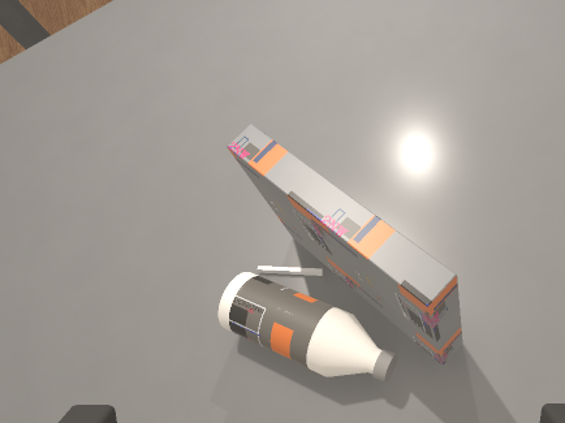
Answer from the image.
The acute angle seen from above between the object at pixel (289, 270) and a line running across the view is 12°.
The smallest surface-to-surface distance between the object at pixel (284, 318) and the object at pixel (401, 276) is 1.0 inches.
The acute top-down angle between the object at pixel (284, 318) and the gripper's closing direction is 27°.
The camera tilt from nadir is 36°.
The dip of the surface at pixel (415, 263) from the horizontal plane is 0°.
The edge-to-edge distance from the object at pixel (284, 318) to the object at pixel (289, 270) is 0.9 inches.
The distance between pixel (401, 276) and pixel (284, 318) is 7.1 inches.
